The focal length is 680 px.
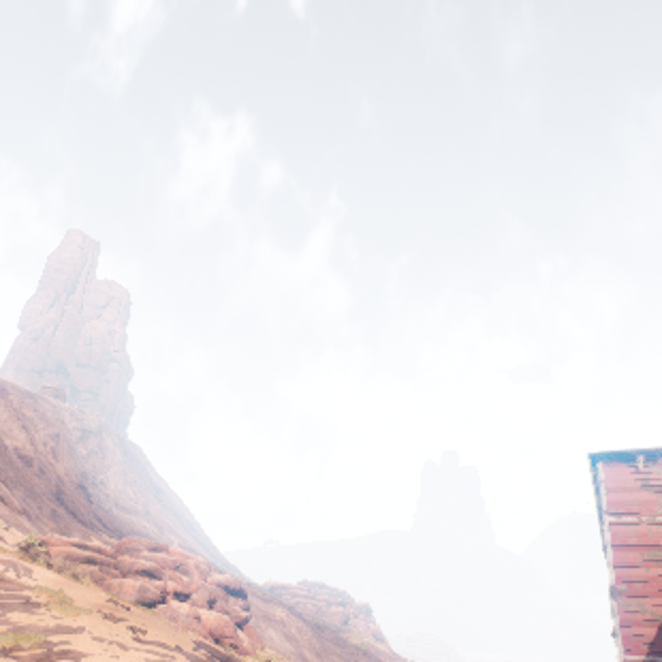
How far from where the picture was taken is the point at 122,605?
844 inches

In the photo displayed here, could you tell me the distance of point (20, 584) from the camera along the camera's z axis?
64.8 ft

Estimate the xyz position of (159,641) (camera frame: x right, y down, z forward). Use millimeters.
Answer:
(-5020, 9030, 18943)

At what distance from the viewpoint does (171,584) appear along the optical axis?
101 feet

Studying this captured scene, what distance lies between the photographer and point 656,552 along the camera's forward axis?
21.1 metres

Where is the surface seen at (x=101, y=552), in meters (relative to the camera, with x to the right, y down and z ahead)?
(-11.22, 10.83, 31.81)

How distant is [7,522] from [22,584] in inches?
562

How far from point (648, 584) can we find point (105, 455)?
62651 millimetres

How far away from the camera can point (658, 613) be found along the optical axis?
20307mm

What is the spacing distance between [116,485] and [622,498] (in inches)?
2334

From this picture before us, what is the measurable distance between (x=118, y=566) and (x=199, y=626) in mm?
4588

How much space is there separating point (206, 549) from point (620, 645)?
63.8 m

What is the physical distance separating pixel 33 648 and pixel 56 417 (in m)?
52.6

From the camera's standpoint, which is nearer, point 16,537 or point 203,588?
point 16,537

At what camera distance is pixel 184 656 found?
61.1 ft

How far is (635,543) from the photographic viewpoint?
21.4 m

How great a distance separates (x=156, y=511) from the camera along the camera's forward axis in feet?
242

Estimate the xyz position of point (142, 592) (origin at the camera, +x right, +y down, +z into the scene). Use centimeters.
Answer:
(-824, 1138, 2834)

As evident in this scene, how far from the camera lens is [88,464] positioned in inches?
2667
